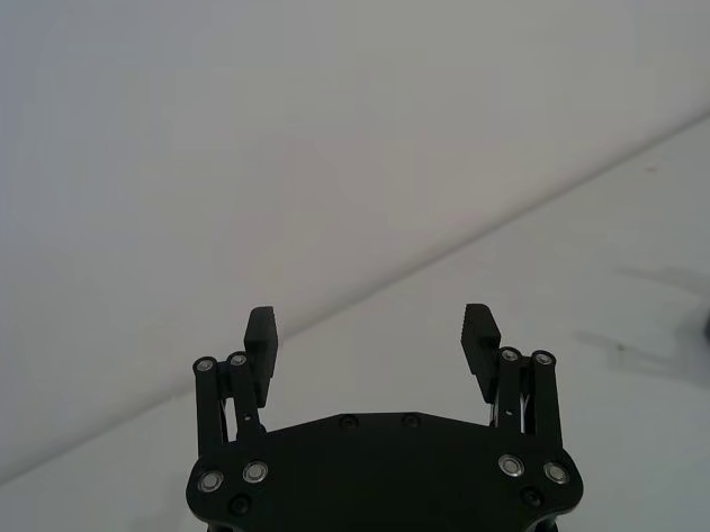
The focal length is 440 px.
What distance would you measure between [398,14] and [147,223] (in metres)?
0.217

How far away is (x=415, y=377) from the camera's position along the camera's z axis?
0.276 metres

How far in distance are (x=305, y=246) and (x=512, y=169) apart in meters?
0.241

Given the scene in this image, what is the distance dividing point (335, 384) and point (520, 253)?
20.2 centimetres

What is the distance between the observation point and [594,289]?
327 millimetres

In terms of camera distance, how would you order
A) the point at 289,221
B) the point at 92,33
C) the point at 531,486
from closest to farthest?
the point at 531,486 → the point at 92,33 → the point at 289,221

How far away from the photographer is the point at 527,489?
0.089 metres

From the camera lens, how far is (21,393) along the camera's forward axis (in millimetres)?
266

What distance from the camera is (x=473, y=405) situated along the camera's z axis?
0.845ft

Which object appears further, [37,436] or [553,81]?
[553,81]

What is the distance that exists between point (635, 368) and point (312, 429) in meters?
0.241

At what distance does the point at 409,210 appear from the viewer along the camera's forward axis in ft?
1.257

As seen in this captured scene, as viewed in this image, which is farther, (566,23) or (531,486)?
(566,23)

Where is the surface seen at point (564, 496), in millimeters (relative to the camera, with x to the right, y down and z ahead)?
(41, 45, 85)

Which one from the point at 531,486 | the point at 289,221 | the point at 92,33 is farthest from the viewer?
the point at 289,221

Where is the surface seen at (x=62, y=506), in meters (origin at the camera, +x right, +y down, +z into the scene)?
(-0.156, 0.129, 0.234)

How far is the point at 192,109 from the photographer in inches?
9.90

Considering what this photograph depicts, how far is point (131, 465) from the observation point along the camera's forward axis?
252mm

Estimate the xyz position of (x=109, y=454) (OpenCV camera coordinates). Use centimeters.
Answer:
(-14.6, 11.3, 26.1)

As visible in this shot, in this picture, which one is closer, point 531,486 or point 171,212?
point 531,486

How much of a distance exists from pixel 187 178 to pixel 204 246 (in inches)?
1.83

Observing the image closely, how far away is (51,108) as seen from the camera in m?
0.214

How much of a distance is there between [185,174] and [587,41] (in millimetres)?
400
